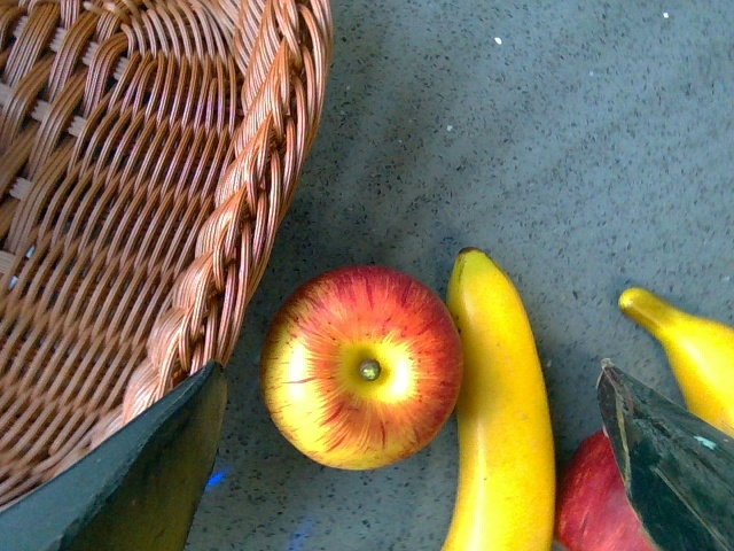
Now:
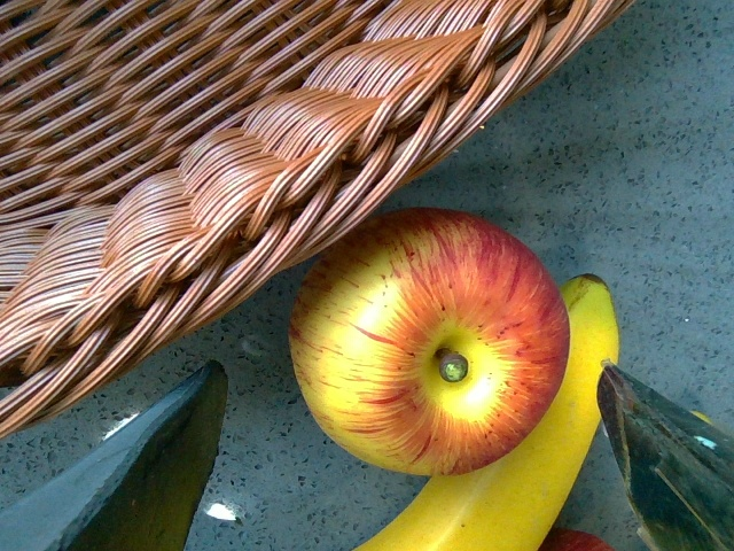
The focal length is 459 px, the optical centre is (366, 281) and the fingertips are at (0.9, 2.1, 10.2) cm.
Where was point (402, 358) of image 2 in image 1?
[326, 383]
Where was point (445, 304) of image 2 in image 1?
[333, 335]
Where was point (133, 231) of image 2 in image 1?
[134, 411]
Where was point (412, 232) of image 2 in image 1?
[293, 305]
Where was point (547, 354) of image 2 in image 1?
[423, 324]
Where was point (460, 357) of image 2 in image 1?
[370, 361]
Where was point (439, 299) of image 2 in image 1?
[327, 334]
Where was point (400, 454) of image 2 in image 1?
[370, 445]
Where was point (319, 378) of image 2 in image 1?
[290, 428]
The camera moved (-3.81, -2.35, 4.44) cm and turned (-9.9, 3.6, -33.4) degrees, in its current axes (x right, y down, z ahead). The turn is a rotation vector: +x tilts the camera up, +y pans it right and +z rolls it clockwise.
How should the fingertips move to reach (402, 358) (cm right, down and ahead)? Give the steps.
Match in image 1: (326, 383)
Lens distortion: small
With the camera's turn undone = (326, 383) rotated by (9.9, -3.6, 33.4) degrees = (272, 261)
Disparity in x = 272 - 402 = -130 px
Pixels from centre = 272 - 366 = -94 px
Depth = (focal length * move right - pixels from centre * move ahead) / disparity = (459 * (-3.81) - (-94) * 4.44) / (-130) = (-1748.79 - (-417.36)) / (-130) = -1331.43 / (-130) = 10.2 cm
Right of the camera = (x - centre x) * depth / focal length = (402 - 366) * 10.2 / 459 = 0.8 cm
Down from the camera = (y - centre y) * depth / focal length = (358 - 281) * 10.2 / 459 = 1.7 cm
Offset = (right, down, depth) - fingertips = (0.8, 1.7, 10.2) - (0.9, 2.1, 10.2) = (-0.1, -0.4, 0.0) cm
Between the fingers? yes
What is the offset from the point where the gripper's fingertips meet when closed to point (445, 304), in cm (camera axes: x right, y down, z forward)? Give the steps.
Match in image 1: (333, 335)
Lens distortion: small
With the camera's turn undone = (333, 335) rotated by (9.9, -3.6, 33.4) degrees = (304, 224)
Disparity in x = 304 - 445 = -141 px
Pixels from centre = 304 - 366 = -62 px
Depth = (focal length * move right - pixels from centre * move ahead) / disparity = (459 * (-3.81) - (-62) * 4.44) / (-141) = (-1748.79 - (-275.28)) / (-141) = -1473.51 / (-141) = 10.5 cm
Right of the camera = (x - centre x) * depth / focal length = (445 - 366) * 10.5 / 459 = 1.8 cm
Down from the camera = (y - centre y) * depth / focal length = (304 - 281) * 10.5 / 459 = 0.5 cm
Offset = (right, down, depth) - fingertips = (1.8, 0.5, 10.5) - (0.9, 2.1, 10.2) = (0.9, -1.6, 0.3) cm
Between the fingers? maybe
